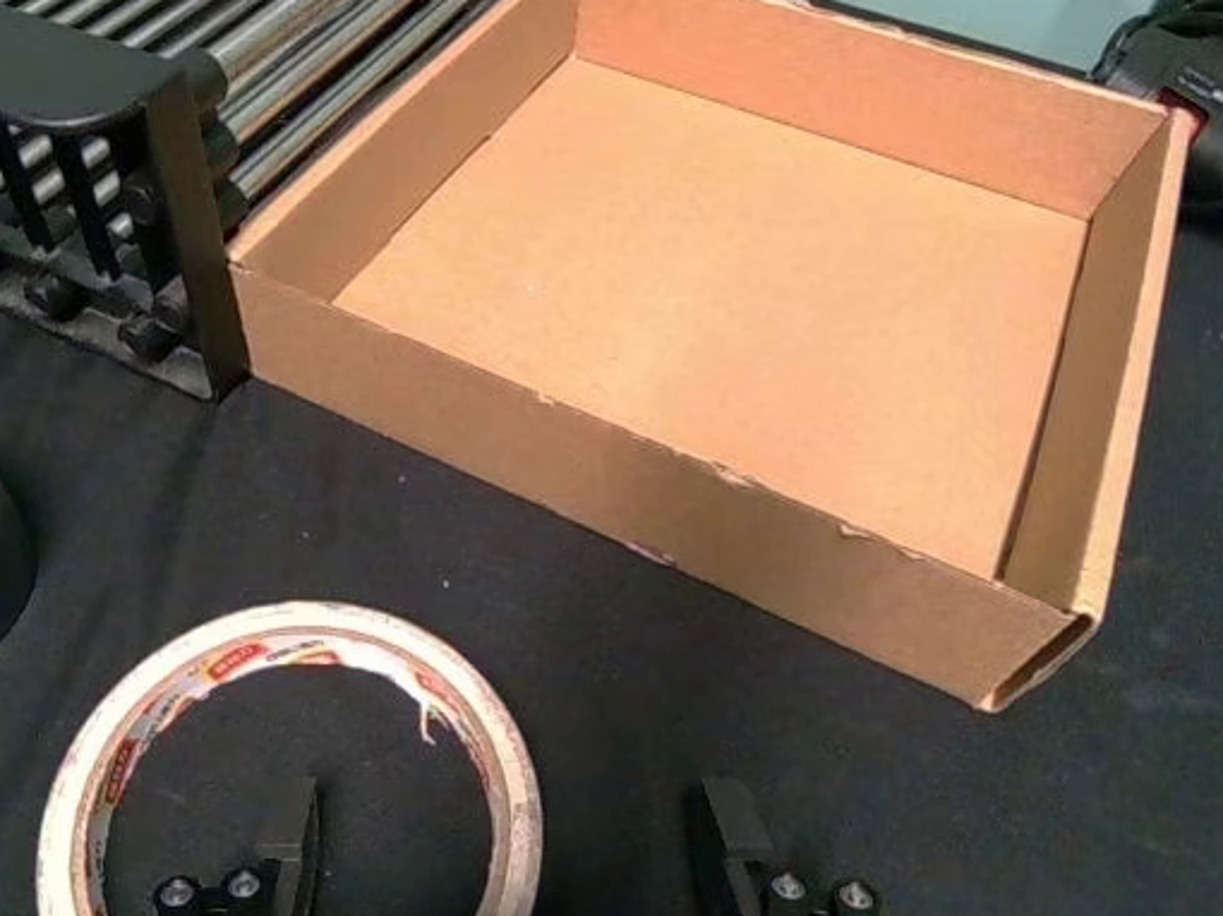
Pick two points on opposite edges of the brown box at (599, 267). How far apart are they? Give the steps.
Actual span ~ 20.2 cm
Opposite edges: (300, 179), (1140, 427)
Apparent span = sqrt((1140 - 300)**2 + (427 - 179)**2) = 876 px
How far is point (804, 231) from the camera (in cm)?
29.8
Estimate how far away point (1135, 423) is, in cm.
19.8
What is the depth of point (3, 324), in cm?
25.9
